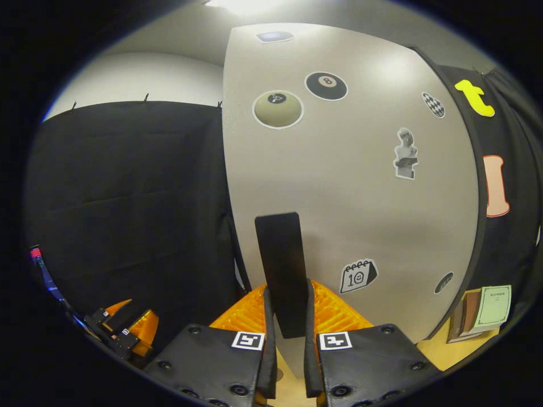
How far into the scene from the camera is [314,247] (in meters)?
0.145

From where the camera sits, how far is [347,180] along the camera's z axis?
0.144 metres

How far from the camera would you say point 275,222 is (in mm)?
114

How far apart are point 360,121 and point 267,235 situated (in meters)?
0.146

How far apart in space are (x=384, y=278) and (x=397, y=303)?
0.174ft

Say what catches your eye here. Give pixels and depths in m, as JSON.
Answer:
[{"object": "black door handle", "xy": [281, 271], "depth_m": 0.116}]

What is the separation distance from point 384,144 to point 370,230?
0.318 ft

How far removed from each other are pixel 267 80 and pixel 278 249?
18.7 centimetres

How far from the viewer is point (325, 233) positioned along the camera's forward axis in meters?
0.145

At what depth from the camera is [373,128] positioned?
14.2 centimetres

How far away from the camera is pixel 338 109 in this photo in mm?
144

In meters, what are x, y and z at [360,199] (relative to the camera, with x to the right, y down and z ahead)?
(0.077, -0.004, 0.144)

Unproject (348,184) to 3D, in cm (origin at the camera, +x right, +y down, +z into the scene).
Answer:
(6.5, -1.9, 14.4)

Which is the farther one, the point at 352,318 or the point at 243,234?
the point at 243,234

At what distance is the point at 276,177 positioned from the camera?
14.9 cm

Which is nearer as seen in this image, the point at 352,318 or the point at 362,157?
the point at 352,318

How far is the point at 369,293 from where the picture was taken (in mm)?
145
